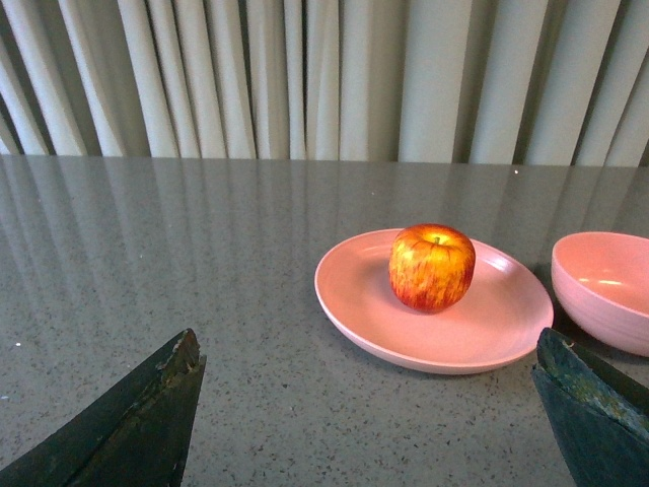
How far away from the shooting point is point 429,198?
0.579m

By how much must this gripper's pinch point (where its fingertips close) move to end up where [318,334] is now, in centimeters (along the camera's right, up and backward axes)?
(-1.3, -4.6, -22.2)

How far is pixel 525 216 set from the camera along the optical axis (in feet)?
1.746

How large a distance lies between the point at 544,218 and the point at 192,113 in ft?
1.876

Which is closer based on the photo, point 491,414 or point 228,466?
point 228,466

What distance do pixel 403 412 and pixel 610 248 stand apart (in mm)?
259

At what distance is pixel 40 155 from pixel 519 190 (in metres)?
0.812

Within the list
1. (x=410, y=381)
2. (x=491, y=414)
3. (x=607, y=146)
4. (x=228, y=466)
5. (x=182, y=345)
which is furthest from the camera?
(x=607, y=146)

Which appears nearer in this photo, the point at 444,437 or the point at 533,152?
the point at 444,437

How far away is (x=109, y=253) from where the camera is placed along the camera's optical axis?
1.410ft

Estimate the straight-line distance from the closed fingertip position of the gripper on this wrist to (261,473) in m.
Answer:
0.166

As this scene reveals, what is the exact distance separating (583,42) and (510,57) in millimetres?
103

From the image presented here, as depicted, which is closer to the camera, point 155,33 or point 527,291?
point 527,291

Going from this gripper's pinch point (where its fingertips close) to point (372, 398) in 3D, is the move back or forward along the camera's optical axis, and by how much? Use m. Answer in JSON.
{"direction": "forward", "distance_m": 0.168}

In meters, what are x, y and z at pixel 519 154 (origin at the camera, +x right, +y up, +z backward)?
(0.355, 0.172, -0.730)

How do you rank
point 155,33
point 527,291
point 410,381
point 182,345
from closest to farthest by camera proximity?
point 182,345 < point 410,381 < point 527,291 < point 155,33

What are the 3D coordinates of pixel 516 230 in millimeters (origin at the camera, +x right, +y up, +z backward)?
(236, 23, -493)

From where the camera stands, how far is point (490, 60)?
0.643 meters

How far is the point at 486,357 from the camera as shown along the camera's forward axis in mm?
296

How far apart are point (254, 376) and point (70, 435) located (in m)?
0.227

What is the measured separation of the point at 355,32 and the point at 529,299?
0.475 metres

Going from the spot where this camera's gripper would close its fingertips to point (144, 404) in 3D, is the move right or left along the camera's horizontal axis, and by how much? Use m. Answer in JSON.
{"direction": "left", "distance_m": 0.041}

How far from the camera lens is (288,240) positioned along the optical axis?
461 mm

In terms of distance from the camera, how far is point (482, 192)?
602 mm

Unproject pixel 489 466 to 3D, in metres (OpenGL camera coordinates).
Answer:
(0.095, -0.124, -0.230)

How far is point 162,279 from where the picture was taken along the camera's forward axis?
389mm

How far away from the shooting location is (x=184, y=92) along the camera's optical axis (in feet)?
2.176
